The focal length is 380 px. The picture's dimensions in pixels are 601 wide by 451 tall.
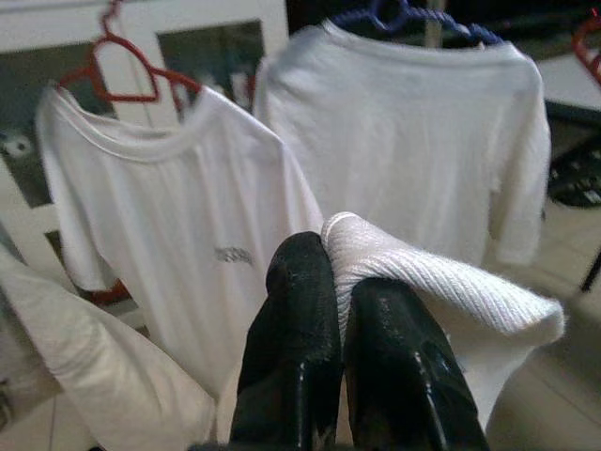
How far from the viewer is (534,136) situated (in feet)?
1.43

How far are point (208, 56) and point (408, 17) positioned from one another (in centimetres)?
58.2

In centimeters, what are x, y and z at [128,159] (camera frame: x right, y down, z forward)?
(-17.9, -6.7, 38.6)

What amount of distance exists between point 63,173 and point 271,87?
0.27 metres

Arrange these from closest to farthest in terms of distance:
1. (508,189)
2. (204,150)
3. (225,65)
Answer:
(204,150) → (508,189) → (225,65)

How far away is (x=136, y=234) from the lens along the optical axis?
441 mm

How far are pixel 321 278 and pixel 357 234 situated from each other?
0.069 feet

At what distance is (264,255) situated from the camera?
15.27 inches

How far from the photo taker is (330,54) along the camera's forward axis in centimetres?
44.9

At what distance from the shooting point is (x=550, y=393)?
0.87 meters

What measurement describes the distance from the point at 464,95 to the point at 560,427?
2.590 ft

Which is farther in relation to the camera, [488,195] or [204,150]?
[488,195]

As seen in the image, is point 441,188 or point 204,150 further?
point 441,188

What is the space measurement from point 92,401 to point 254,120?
11.41 inches

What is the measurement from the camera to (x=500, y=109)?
435 millimetres

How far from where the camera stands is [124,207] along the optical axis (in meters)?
0.43

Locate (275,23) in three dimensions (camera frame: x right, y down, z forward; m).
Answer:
(-0.064, -0.453, 0.846)

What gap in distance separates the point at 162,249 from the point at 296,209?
0.618 feet

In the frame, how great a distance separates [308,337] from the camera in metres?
0.06

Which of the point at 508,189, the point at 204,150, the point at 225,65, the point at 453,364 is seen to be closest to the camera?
the point at 453,364

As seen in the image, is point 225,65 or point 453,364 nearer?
point 453,364

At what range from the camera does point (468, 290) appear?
69 mm

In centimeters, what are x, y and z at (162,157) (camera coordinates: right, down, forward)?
(-13.6, -6.5, 36.5)
